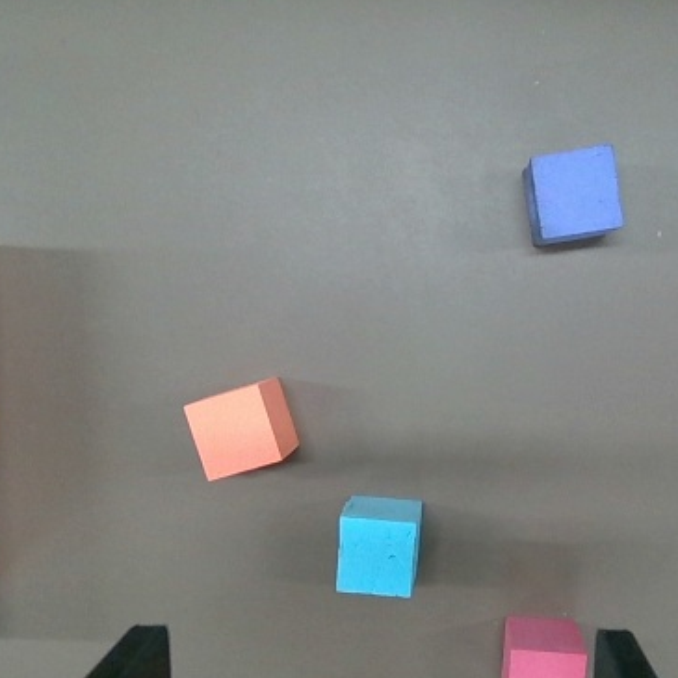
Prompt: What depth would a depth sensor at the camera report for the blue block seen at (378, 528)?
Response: about 53.8 cm

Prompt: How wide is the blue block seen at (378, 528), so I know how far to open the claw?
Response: about 5.9 cm

